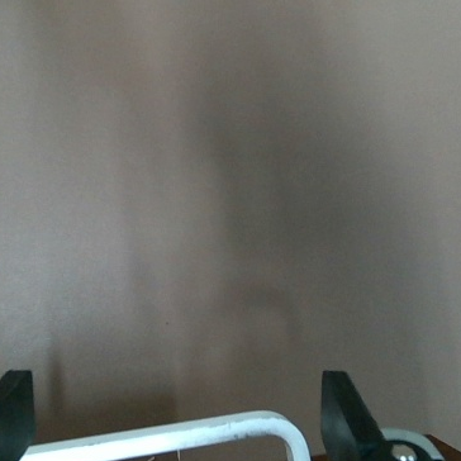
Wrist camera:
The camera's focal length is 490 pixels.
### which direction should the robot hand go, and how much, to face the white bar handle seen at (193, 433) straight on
0.3 cm right, 4.8 cm down

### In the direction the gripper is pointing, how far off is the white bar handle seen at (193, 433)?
5.1 cm

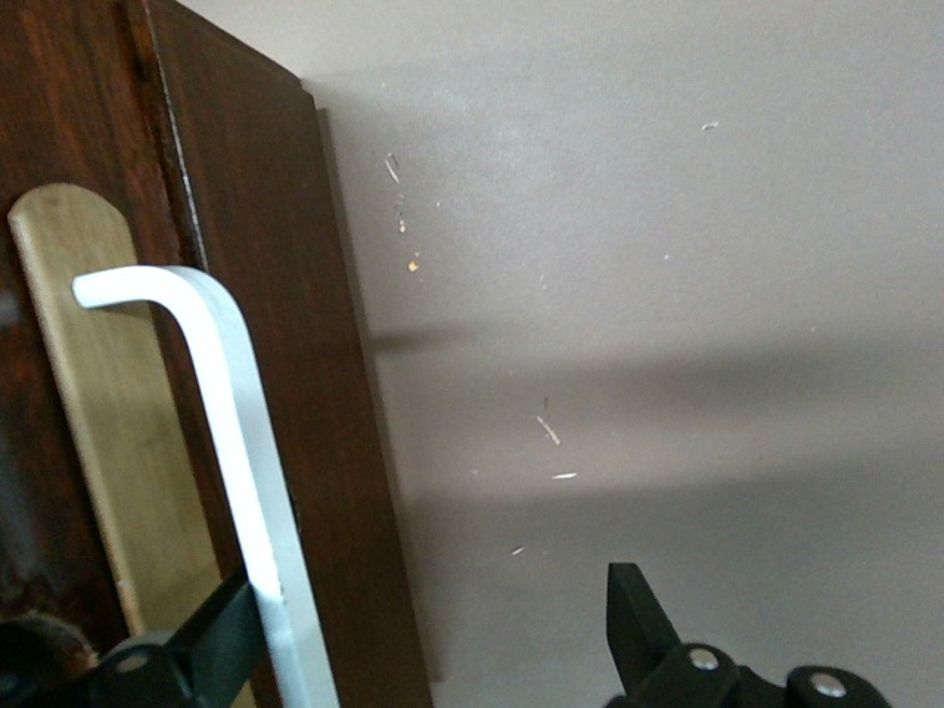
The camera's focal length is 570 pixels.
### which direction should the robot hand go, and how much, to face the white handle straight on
4.9 cm left, 7.7 cm up

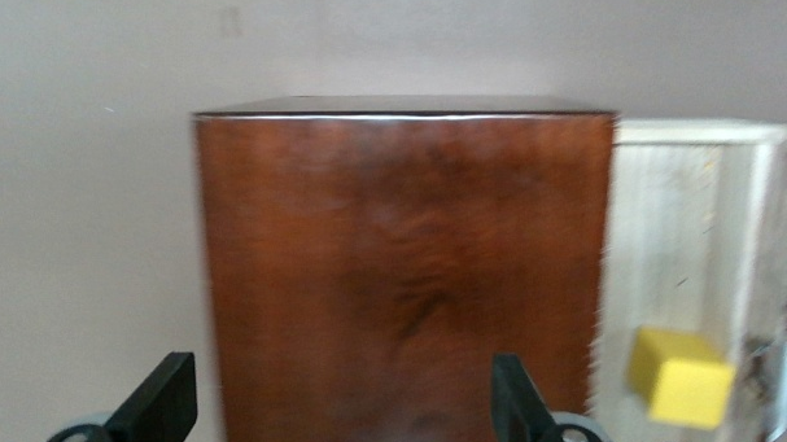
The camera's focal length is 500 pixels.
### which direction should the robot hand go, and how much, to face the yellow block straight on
22.6 cm right, 9.7 cm down

